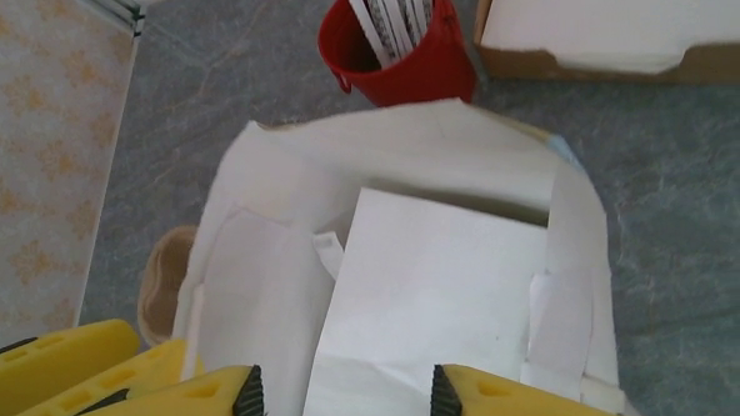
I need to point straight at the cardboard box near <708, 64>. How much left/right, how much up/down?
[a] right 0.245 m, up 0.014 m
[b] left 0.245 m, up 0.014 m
a
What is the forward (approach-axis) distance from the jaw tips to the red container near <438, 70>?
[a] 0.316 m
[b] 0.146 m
a
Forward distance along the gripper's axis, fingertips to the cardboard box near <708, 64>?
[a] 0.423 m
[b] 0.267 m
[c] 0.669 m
b
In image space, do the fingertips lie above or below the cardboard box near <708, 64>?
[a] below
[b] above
a
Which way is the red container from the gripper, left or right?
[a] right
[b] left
a
